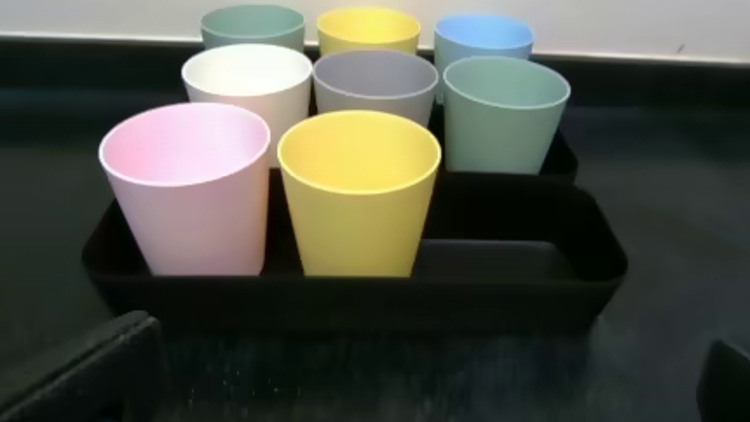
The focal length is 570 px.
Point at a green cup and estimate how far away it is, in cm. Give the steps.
Location: (522, 93)
Opposite edges: (445, 112), (560, 117)
Apparent size = √((560 - 445)² + (117 - 112)²) = 115 px
Physical size ≈ 6.9 cm
Depth = focal length · physical size / apparent size = 570 · 6.9 / 115 = 34.2 cm
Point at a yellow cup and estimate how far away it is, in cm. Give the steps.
Location: (358, 156)
Opposite edges: (357, 273), (360, 109)
Apparent size = √((360 - 357)² + (273 - 109)²) = 164 px
Physical size ≈ 8.3 cm
Depth = focal length · physical size / apparent size = 570 · 8.3 / 164 = 28.8 cm
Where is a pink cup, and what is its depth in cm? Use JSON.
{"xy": [184, 154], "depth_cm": 29.0}
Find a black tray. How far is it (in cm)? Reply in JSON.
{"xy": [522, 264], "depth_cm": 33.9}
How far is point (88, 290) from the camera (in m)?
0.303
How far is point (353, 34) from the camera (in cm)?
44.5
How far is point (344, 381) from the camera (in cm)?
26.4
